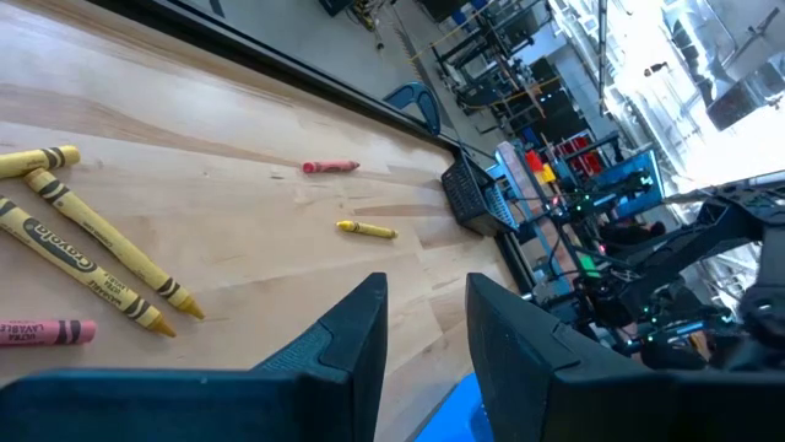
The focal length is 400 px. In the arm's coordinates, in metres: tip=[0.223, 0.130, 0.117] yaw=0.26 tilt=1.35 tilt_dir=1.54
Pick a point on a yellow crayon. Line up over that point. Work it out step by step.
Yellow crayon: at (58, 195)
Going straight down, the gripper lands at: (162, 425)
Gap right in the image ≈ -0.085 m
Gap up in the image ≈ 0.063 m
Image right, in the arm's axes = (cos(yaw), sin(yaw)) = (cos(0.26), sin(0.26)) = (0.966, 0.257)
Image up, in the arm's axes = (-sin(yaw), cos(yaw)) = (-0.257, 0.966)
Move = gap right × image right + gap up × image up = -0.085 × (0.966, 0.257) + 0.063 × (-0.257, 0.966) = (-0.098, 0.039) m
New position = tip + move = (0.223, 0.130) + (-0.098, 0.039) = (0.125, 0.169) m
Length of the move = √((-0.098)² + 0.039²) = 0.105 m
Lined up before moving (within 0.02 m)? 0.105 ≥ 0.02, so no
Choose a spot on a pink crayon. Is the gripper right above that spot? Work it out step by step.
Pink crayon: at (20, 332)
Going straight down, the gripper lands at: (162, 425)
Gap right in the image ≈ -0.063 m
Gap up in the image ≈ 0.007 m
Image right, in the arm's axes = (cos(yaw), sin(yaw)) = (cos(0.26), sin(0.26)) = (0.966, 0.257)
Image up, in the arm's axes = (-sin(yaw), cos(yaw)) = (-0.257, 0.966)
Move = gap right × image right + gap up × image up = -0.063 × (0.966, 0.257) + 0.007 × (-0.257, 0.966) = (-0.063, -0.009) m
New position = tip + move = (0.223, 0.130) + (-0.063, -0.009) = (0.160, 0.121) m
Length of the move = √((-0.063)² + (-0.009)²) = 0.064 m
Lined up (within 0.02 m)? 0.064 ≥ 0.02, so no
